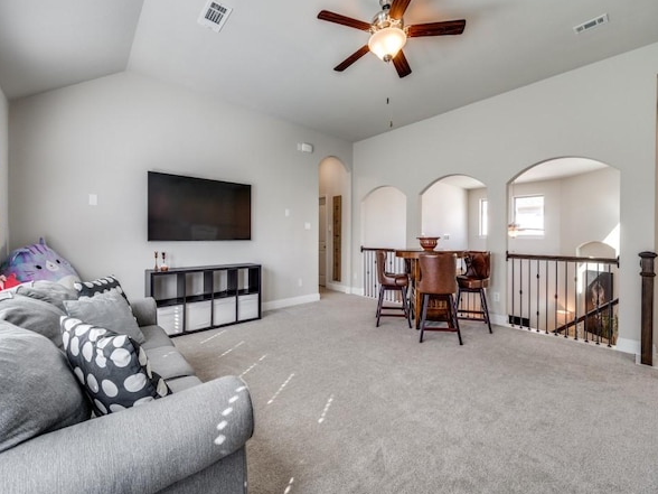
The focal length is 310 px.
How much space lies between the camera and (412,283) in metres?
4.27

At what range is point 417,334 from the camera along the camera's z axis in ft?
12.0

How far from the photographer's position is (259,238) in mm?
4874

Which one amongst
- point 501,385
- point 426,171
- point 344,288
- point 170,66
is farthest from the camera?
point 344,288

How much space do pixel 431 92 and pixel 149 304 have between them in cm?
409

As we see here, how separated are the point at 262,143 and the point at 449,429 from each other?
4.41 m

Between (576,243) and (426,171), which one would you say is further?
(576,243)

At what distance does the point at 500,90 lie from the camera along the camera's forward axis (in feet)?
12.9

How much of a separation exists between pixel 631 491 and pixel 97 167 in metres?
4.96

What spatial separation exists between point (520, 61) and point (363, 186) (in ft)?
10.7

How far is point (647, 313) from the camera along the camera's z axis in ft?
9.24

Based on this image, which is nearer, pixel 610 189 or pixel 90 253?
pixel 90 253

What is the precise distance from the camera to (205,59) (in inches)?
135

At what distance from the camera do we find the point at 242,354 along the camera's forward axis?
10.3 feet

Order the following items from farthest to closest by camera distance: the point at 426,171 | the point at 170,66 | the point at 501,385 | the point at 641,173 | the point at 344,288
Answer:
the point at 344,288 > the point at 426,171 > the point at 170,66 > the point at 641,173 > the point at 501,385

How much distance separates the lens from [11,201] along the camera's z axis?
3118 millimetres

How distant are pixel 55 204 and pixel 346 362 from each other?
11.2 feet

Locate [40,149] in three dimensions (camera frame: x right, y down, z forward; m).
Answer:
(-2.94, -1.00, 3.23)

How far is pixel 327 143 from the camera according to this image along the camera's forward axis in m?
5.76

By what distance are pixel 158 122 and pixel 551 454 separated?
485 centimetres

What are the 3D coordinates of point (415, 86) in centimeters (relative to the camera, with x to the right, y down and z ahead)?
(112, -207, 388)

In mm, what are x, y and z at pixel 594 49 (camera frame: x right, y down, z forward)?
(2757, -2041, 3047)

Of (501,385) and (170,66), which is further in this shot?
(170,66)
